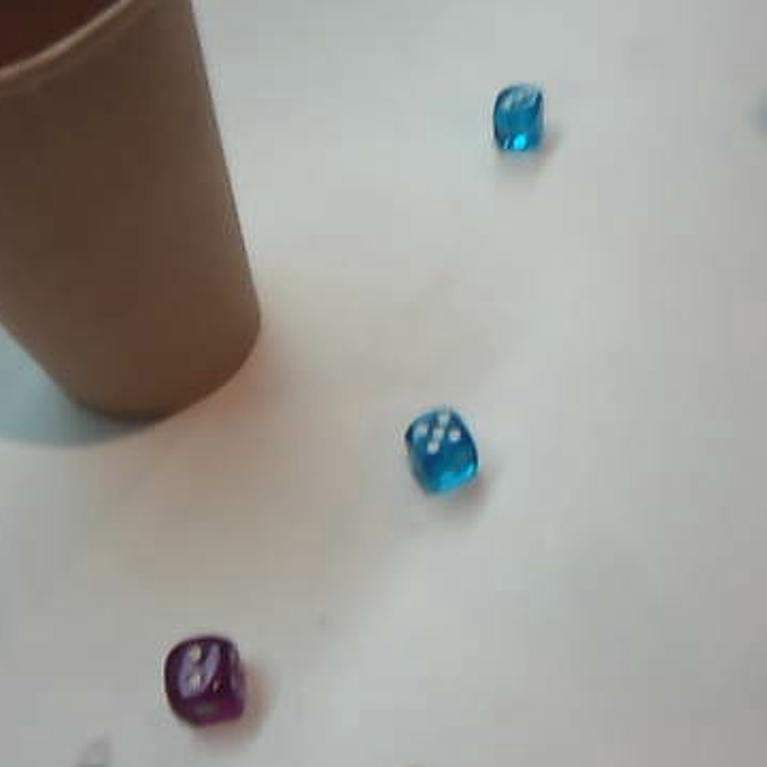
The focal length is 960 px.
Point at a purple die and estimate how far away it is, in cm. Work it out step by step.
Pixel: (205, 680)
Endpoints: (203, 636), (203, 723)
Size in pixels = 723 - 636 = 87 px
Physical size ≈ 1.5 cm
Depth = focal length × physical size / size in pixels = 960 × 1.5 / 87 = 16.6 cm
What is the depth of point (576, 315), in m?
0.22
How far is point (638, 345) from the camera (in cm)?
20.9
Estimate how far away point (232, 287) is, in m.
0.21
